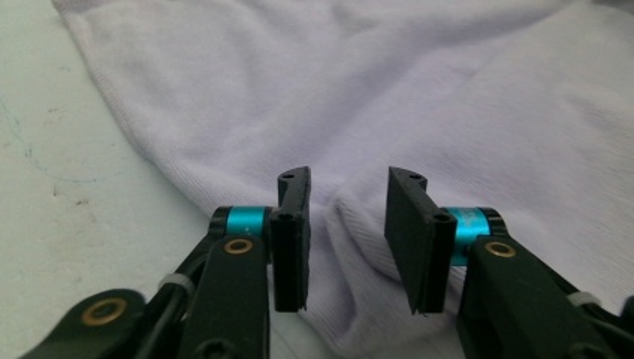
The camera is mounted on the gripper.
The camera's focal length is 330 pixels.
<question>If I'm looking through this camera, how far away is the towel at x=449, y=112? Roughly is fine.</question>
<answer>7 inches</answer>
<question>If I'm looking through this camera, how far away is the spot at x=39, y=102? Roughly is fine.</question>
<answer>7 inches</answer>
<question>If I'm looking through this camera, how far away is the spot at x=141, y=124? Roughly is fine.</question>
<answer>7 inches</answer>
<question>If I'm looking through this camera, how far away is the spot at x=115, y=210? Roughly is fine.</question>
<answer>6 inches</answer>
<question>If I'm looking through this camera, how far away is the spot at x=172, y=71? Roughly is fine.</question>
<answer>8 inches</answer>
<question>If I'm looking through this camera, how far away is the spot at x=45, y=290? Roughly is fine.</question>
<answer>5 inches</answer>
